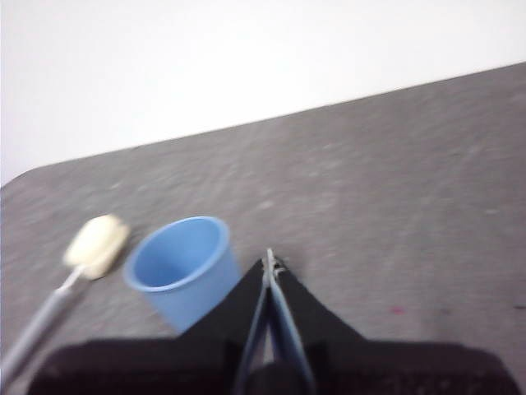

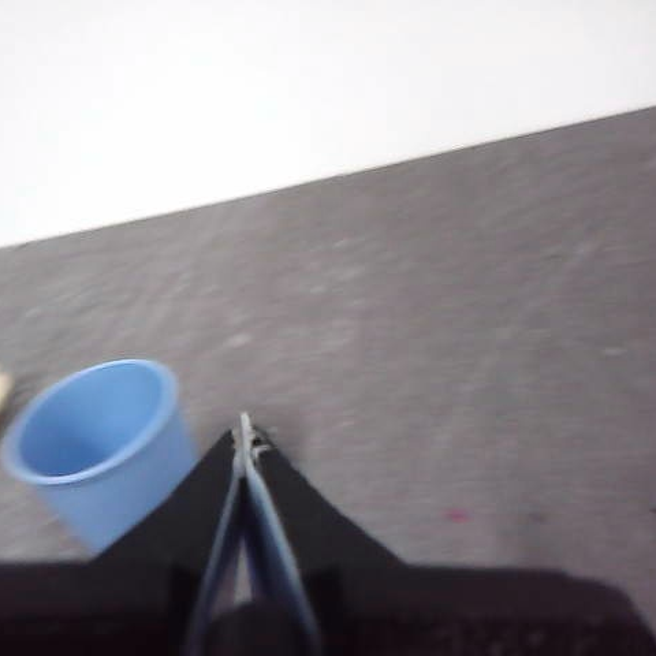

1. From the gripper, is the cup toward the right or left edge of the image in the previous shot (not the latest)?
Left
